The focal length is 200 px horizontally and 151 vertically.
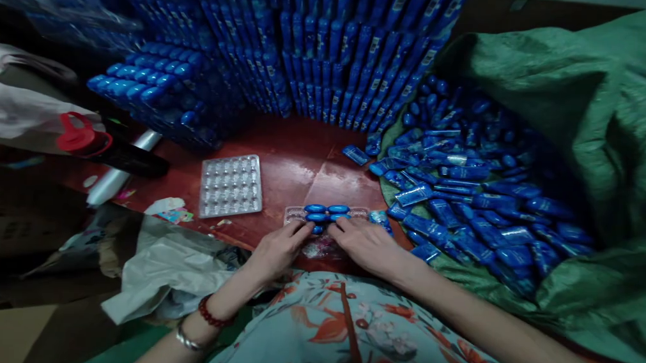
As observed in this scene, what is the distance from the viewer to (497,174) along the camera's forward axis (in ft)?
1.457

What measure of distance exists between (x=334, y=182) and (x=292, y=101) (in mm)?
277

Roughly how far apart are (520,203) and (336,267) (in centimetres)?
36.9

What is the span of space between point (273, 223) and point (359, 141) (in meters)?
0.318

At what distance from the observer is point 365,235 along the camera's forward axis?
28.1 cm

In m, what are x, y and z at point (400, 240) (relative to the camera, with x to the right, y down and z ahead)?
(0.144, 0.144, 0.399)

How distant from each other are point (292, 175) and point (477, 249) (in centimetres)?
38.5

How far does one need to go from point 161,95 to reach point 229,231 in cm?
33.6

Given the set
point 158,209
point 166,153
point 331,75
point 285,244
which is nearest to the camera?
point 285,244

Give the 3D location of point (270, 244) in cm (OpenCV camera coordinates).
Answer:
(-7.4, 11.5, 29.1)

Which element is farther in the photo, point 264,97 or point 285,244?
point 264,97

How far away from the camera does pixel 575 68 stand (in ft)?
0.864

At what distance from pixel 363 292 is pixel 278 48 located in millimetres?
515

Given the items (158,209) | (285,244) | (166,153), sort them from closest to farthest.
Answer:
(285,244) → (158,209) → (166,153)

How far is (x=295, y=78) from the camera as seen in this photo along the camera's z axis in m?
0.370

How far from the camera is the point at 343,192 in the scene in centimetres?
44.1

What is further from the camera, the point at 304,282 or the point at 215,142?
the point at 215,142

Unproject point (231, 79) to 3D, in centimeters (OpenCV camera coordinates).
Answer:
(-19.8, -29.5, 40.1)

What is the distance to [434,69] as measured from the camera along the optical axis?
41.4 cm

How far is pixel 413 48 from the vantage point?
25.3cm

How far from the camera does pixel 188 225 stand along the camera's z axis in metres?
0.416

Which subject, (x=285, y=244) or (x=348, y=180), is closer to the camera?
(x=285, y=244)

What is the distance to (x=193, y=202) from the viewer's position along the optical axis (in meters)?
0.431
